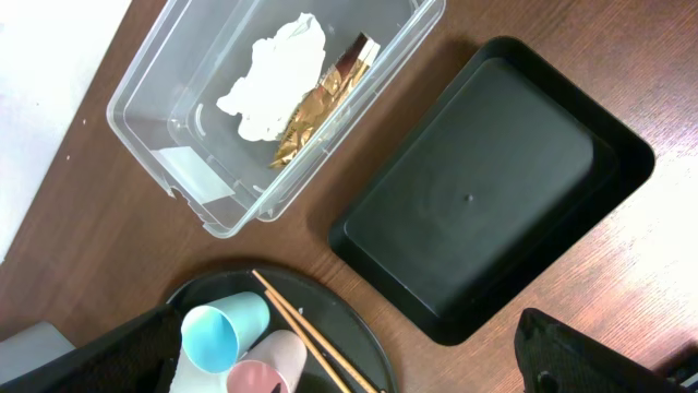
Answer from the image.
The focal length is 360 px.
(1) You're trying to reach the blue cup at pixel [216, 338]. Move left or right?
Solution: left
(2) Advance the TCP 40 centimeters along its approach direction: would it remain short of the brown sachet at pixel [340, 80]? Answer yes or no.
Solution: No
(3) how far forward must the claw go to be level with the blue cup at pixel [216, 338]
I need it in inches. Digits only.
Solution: 9.3
